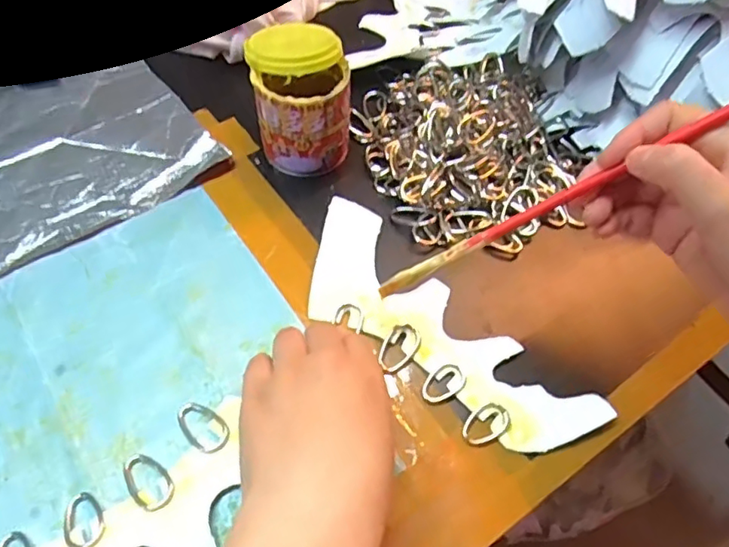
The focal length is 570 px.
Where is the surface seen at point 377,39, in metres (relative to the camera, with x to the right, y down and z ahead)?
(0.012, -0.212, 0.518)

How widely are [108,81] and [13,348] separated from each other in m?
0.24

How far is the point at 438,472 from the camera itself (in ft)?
1.03

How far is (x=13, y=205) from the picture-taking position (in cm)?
39.6

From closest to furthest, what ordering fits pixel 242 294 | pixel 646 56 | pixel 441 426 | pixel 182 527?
pixel 182 527
pixel 441 426
pixel 242 294
pixel 646 56

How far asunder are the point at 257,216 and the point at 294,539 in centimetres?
24.6

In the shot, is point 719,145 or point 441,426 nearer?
point 719,145

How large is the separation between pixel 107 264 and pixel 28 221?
0.226 feet

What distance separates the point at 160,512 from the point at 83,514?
0.04 meters

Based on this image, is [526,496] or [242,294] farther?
[242,294]

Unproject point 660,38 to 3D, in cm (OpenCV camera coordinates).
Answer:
(20.6, -16.4, 39.7)

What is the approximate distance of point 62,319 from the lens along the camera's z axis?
35.2 cm

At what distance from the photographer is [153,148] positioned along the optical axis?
43.4 cm

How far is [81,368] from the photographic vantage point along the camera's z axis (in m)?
0.34

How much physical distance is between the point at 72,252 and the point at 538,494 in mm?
325

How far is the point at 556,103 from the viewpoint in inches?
18.25

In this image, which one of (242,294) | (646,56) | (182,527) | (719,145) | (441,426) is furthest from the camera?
(646,56)

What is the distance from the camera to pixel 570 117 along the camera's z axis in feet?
1.49

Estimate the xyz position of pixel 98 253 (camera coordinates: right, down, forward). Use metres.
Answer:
(-0.177, -0.013, 0.381)

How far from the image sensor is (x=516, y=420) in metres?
0.33

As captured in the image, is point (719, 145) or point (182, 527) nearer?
point (719, 145)

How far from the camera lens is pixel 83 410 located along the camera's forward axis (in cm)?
32.1

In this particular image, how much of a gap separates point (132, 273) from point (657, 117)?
0.32 m
